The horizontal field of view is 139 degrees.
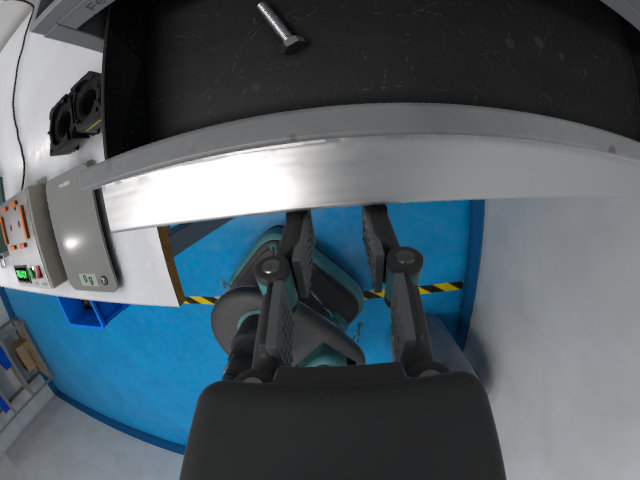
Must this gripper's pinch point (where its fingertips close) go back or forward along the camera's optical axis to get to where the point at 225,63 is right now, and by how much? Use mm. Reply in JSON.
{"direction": "forward", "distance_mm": 37}

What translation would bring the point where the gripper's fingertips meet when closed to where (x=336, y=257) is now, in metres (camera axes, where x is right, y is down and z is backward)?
(0.061, 0.076, -0.992)

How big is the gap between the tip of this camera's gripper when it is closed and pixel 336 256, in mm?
995

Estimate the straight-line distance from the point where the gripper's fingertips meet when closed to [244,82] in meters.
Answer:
0.148

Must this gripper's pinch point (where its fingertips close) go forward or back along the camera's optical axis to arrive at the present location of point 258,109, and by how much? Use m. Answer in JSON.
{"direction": "forward", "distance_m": 0.048}

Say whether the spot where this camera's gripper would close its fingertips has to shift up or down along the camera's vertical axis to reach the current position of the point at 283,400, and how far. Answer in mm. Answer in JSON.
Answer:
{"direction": "down", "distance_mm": 35}

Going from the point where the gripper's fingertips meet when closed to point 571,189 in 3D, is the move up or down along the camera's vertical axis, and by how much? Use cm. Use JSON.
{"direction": "up", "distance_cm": 3.2}

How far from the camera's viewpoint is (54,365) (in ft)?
6.088

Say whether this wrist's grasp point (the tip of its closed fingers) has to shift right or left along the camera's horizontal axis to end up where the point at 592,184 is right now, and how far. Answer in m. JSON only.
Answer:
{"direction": "right", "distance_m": 0.178}

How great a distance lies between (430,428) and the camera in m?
0.040

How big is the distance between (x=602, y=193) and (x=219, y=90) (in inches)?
12.10

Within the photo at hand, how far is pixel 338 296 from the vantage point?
3.225ft

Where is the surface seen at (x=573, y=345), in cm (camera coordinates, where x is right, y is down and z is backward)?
(63.6, 26.5, -40.3)

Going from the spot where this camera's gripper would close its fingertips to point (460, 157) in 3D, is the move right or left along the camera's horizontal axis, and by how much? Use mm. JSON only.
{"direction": "right", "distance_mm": 61}

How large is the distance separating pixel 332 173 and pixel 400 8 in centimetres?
17.0

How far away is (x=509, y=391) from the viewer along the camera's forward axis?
663mm

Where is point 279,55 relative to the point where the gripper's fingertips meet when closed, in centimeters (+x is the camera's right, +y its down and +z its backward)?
(-4.1, -14.4, -3.4)

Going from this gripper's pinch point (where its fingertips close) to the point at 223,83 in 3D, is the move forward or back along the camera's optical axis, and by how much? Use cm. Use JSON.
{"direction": "forward", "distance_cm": 4.2}

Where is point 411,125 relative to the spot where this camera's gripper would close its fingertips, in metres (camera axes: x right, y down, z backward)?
(0.034, -0.053, 0.026)

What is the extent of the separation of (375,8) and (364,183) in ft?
0.536
